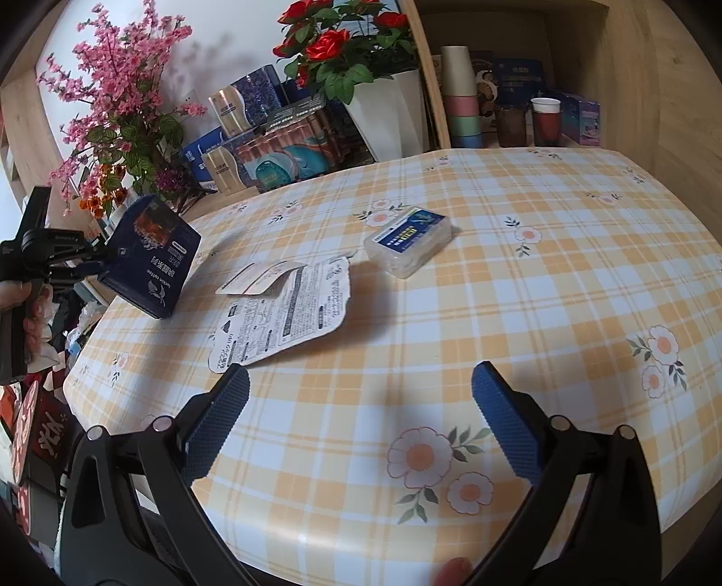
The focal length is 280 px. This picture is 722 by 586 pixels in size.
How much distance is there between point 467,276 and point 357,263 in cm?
11.4

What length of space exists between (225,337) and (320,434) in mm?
151

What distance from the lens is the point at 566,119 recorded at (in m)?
0.447

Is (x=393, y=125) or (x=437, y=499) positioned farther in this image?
(x=393, y=125)

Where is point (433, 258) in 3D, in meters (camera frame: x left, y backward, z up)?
(-0.068, -0.260, 0.029)

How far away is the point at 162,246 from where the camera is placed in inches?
12.50

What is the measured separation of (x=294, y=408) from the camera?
0.614ft

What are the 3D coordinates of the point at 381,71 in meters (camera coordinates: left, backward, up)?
(-0.036, -0.384, 0.389)

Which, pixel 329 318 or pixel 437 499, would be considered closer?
pixel 437 499

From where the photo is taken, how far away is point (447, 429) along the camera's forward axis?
148 millimetres

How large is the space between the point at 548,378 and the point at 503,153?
1.377ft

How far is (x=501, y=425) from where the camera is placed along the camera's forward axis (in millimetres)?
79

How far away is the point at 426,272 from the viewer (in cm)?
25.0

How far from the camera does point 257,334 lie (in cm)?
23.3

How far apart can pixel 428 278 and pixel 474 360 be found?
0.296 ft

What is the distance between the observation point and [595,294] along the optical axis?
173 mm

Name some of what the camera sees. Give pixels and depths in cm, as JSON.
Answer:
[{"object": "checked worktop", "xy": [497, 293], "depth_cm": 20.8}]

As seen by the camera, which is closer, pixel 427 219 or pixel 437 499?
pixel 437 499
